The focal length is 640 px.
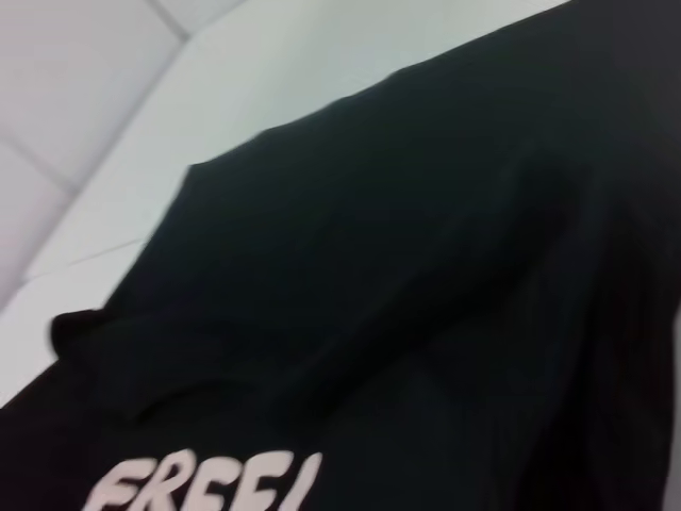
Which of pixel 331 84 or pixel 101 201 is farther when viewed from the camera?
pixel 101 201

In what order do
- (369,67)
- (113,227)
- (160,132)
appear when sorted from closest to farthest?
1. (369,67)
2. (113,227)
3. (160,132)

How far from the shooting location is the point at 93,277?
0.704m

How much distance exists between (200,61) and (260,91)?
0.326 m

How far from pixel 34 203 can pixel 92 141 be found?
14.1 cm

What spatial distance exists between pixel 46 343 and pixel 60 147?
42.1 cm

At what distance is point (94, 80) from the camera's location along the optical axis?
103.1 cm

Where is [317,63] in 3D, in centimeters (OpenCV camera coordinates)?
(-3.1, -21.2, 70.2)

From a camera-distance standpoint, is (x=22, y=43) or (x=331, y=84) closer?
(x=331, y=84)

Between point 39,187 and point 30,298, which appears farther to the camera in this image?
point 39,187

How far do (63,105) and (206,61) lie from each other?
0.226 meters

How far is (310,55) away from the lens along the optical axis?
73.3 centimetres

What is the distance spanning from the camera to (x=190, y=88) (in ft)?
3.171

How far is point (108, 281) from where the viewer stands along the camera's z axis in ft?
2.189

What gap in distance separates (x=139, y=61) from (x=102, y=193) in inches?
12.48

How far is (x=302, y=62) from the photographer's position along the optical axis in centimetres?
73.5

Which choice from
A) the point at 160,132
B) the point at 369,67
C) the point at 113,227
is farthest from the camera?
the point at 160,132

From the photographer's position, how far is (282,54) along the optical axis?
79.5 centimetres

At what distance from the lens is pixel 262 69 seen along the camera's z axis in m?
0.809

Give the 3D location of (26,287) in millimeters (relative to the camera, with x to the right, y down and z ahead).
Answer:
(-413, 38, 840)

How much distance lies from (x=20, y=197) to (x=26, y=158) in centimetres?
5.8

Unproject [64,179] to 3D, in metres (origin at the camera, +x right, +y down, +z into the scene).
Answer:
(-0.424, -0.119, 0.979)

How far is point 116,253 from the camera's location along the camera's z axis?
2.324 ft
